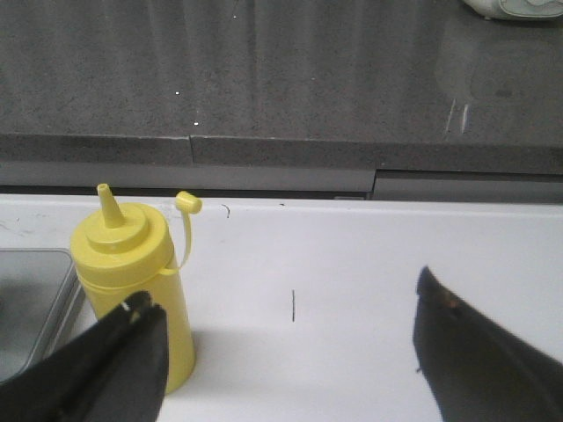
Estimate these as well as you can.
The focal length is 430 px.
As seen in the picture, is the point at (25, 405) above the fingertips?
No.
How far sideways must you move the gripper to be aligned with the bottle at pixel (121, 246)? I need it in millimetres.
About 98 millimetres to the left, I think.
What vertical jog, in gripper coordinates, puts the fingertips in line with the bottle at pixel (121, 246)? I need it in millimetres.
Move 46 millimetres down.
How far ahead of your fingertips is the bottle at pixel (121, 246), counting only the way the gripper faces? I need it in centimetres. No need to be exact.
Close to 14 centimetres.
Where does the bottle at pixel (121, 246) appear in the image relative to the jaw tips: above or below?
In the image, the bottle at pixel (121, 246) is above the jaw tips.
